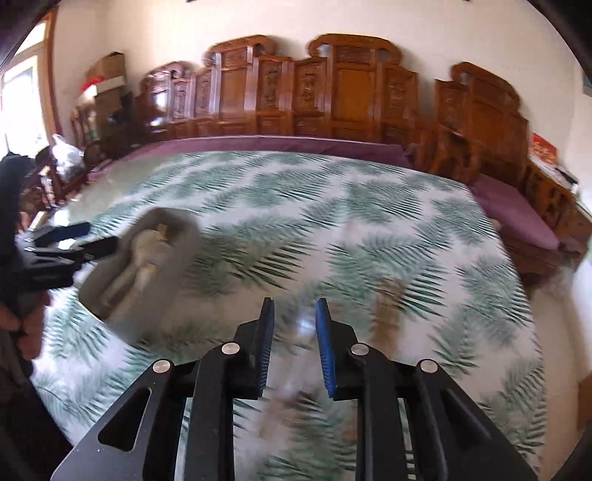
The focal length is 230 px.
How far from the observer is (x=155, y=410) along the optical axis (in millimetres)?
42

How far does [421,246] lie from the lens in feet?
1.08

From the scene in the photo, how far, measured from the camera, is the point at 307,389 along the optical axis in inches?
7.40

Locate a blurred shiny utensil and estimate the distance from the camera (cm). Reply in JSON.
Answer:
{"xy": [301, 326], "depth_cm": 24.0}

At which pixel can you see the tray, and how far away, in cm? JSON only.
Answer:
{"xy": [177, 266], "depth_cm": 27.2}

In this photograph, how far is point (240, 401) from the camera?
0.582 feet

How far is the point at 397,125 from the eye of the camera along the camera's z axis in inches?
38.73

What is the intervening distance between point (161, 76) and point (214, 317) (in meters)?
1.90

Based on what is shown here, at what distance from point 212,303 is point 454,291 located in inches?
12.81

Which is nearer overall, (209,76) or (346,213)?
(346,213)

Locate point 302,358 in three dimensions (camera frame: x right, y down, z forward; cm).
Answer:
(0.7, 10.9, 21.2)

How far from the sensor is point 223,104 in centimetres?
117.3

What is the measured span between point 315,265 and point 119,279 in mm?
297

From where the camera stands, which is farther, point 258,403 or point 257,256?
point 257,256

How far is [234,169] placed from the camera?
556mm

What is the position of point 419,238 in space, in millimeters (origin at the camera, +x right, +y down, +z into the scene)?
(211, -19, 344)

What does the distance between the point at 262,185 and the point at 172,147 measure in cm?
113.5

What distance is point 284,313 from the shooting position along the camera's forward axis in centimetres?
25.3
